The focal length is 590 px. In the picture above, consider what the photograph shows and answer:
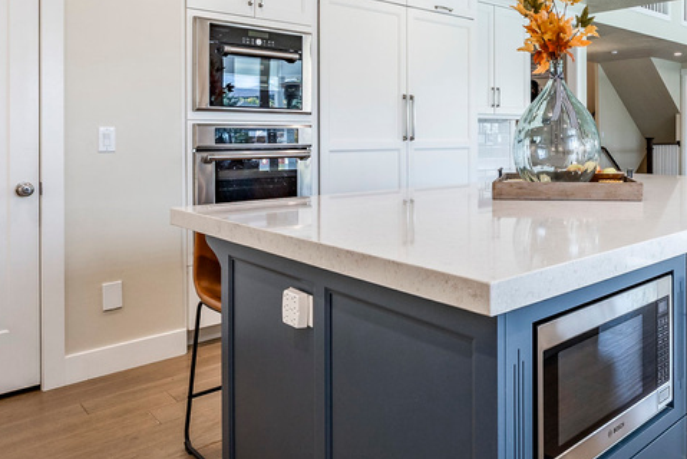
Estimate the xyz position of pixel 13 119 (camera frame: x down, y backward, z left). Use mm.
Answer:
(-464, -2659, 1262)

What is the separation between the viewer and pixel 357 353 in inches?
46.1

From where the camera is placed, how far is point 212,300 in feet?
6.29

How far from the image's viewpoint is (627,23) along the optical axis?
5983 millimetres

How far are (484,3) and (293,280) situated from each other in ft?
11.9

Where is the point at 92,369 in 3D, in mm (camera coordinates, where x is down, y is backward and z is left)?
(574, -2928, 1020)

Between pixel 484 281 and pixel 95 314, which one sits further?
pixel 95 314

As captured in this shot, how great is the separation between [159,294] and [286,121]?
1.04 meters

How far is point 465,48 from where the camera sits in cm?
398

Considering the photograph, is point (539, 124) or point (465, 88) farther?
point (465, 88)

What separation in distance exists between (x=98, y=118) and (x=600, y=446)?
249 centimetres

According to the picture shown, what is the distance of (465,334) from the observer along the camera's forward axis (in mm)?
910

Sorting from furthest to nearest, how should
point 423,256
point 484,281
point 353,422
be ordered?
point 353,422
point 423,256
point 484,281

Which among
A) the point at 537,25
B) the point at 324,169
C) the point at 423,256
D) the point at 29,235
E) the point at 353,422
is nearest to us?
the point at 423,256

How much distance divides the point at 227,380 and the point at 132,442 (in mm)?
772

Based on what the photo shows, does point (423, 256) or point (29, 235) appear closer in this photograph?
point (423, 256)

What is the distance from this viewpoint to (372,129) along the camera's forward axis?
3578mm

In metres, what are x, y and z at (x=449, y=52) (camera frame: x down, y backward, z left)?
(-1.23, -3.90, -0.75)

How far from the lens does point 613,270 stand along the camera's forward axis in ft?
2.99

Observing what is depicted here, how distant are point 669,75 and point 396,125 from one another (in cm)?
729

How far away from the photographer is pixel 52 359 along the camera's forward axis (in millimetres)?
2832

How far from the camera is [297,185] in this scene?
10.9 feet

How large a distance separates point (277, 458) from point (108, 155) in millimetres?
1828
